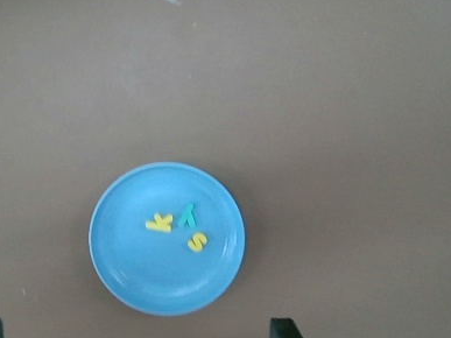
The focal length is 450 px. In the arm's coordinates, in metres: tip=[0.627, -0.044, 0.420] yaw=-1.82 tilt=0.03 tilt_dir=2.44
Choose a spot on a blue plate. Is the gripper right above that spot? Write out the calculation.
Blue plate: pixel (128, 264)
Spot straight below the gripper: (162, 170)
Error right in the image ≈ -0.048 m
Error up in the image ≈ -0.124 m
Image right, in the arm's axes = (cos(yaw), sin(yaw)) = (cos(-1.82), sin(-1.82)) = (-0.247, -0.969)
Image up, in the arm's axes = (-sin(yaw), cos(yaw)) = (0.969, -0.247)
Move = error right · image right + error up · image up = -0.048 · (-0.247, -0.969) + (-0.124) · (0.969, -0.247) = (-0.108, 0.077) m
New position = tip + move = (0.627, -0.044) + (-0.108, 0.077) = (0.519, 0.033) m
Length of the move = √((-0.108)² + 0.077²) = 0.133 m
Lined up (within 0.02 m)? 0.133 ≥ 0.02, so no
